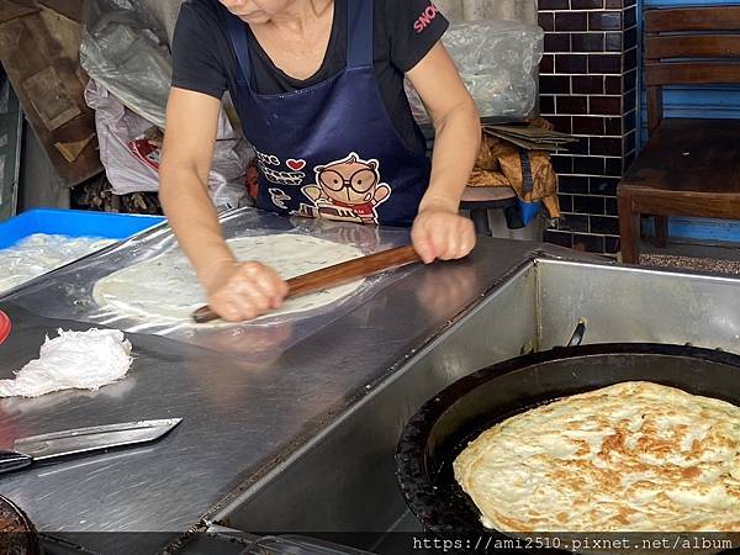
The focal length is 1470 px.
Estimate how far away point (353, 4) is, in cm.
211.4
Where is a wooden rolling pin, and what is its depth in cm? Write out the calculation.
Pixel: (336, 276)
Opposite edges: (193, 318), (415, 252)
Span in the image = √((415 - 193)² + (318 - 252)²) = 232 px
Real span ≈ 28.5 cm
Distance = focal length × real span / span in the image = 1470 × 28.5 / 232 = 180.6 cm
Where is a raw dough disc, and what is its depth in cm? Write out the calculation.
Pixel: (186, 295)
Opposite edges: (93, 297), (361, 255)
Span in the image = √((361 - 93)² + (297 - 255)²) = 271 px
Real span ≈ 35.3 cm
Distance = focal length × real span / span in the image = 1470 × 35.3 / 271 = 191.5 cm
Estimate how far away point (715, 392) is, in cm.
160.4
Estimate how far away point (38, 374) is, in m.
1.640
